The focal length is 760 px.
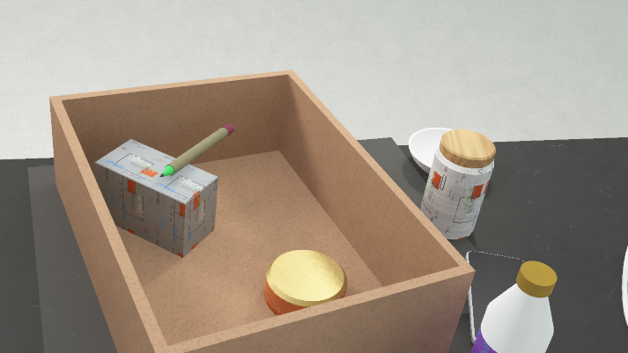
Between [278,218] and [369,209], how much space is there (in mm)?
129

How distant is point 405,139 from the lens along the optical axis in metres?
2.271

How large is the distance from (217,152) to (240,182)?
0.186 feet

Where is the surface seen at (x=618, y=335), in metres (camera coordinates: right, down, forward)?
(0.335, 0.175, 0.829)

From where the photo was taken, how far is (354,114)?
92.54 inches

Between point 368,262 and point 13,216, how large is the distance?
1.322ft

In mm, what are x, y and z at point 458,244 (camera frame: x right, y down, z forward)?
(176, 83, 923)

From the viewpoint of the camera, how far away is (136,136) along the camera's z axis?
0.918m

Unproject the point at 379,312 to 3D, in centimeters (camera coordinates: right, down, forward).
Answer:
(5.7, 11.9, 66.7)

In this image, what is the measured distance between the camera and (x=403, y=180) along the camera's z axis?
1.021 metres

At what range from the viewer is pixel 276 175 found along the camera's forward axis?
0.985 m

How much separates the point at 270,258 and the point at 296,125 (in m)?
0.198

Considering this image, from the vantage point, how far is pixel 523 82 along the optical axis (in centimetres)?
270.0

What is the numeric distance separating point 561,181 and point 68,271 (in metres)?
0.672

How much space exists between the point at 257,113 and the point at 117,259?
0.374m

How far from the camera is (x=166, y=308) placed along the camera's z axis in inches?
30.39

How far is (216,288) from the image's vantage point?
804 millimetres

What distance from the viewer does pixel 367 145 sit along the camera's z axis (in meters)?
1.079

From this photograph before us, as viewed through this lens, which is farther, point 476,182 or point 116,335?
point 476,182
